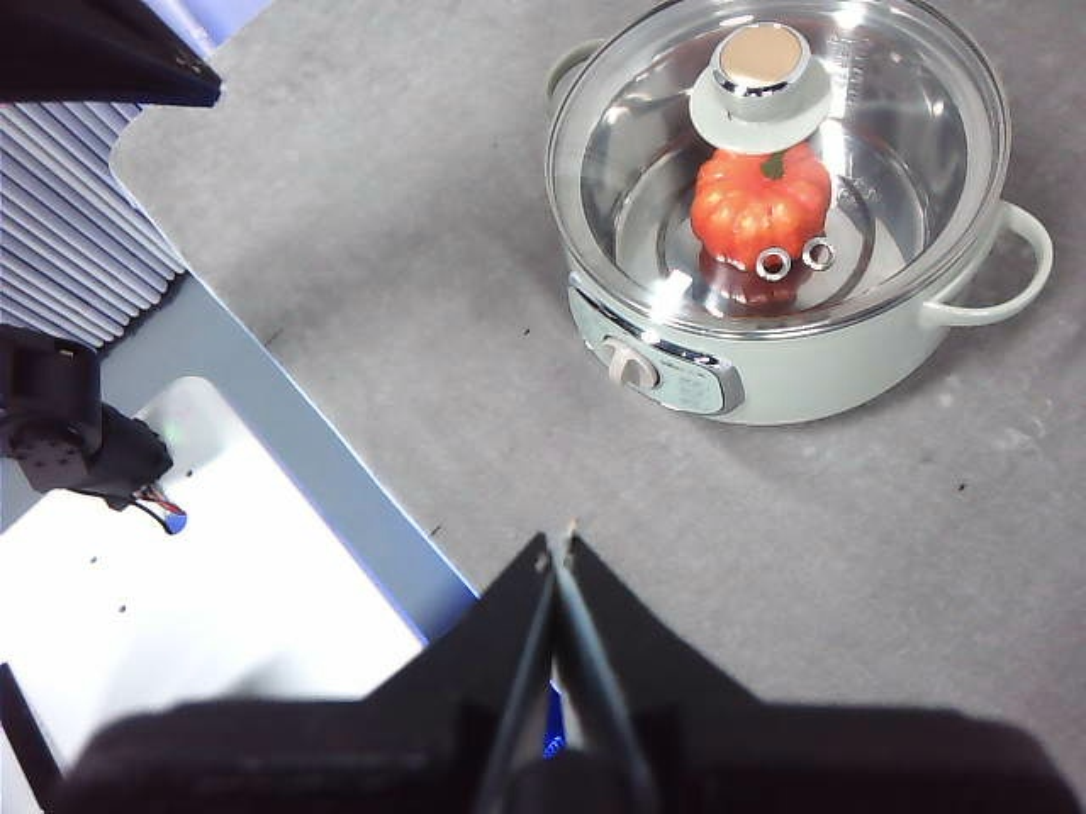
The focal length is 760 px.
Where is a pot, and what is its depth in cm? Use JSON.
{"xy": [796, 367], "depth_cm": 39.5}
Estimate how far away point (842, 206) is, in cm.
51.0
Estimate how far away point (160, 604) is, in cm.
53.6
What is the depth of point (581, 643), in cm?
9.9
